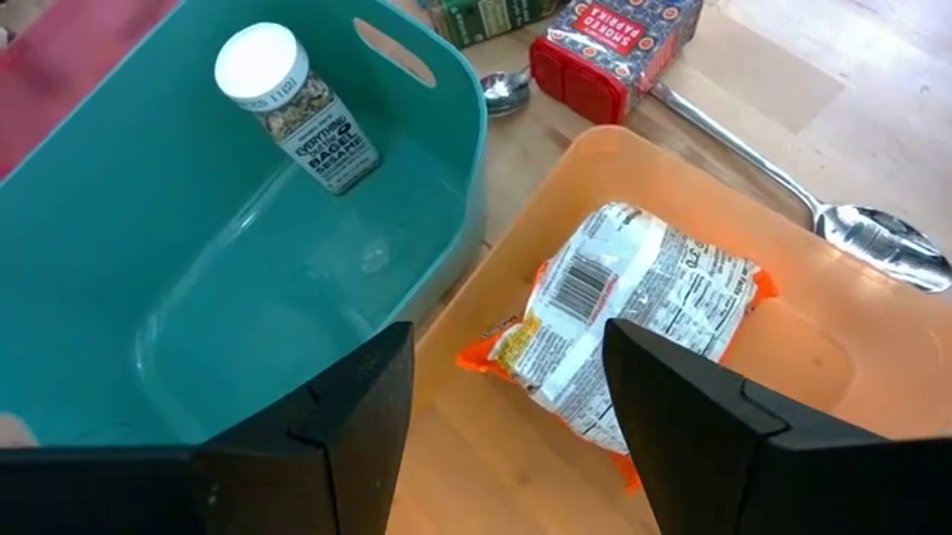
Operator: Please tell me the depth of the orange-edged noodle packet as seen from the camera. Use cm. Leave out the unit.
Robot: 23.1
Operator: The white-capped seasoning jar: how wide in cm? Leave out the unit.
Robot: 3.9
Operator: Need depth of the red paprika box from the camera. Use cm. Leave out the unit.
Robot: 27.4
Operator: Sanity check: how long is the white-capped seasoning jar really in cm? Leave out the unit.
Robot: 10.8
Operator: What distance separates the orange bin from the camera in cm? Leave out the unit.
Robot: 25.3
